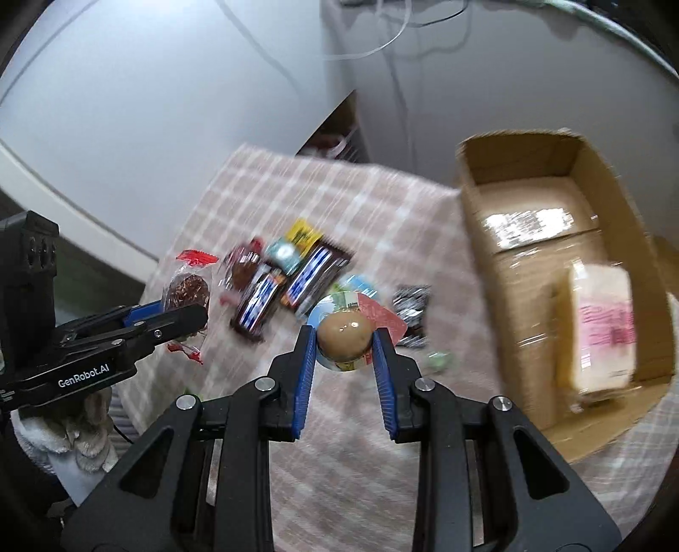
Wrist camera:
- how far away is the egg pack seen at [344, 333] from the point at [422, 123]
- Approx. 67.4 centimetres
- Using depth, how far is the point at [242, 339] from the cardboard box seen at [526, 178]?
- Approx. 34.8 centimetres
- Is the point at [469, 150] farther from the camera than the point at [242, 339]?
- No
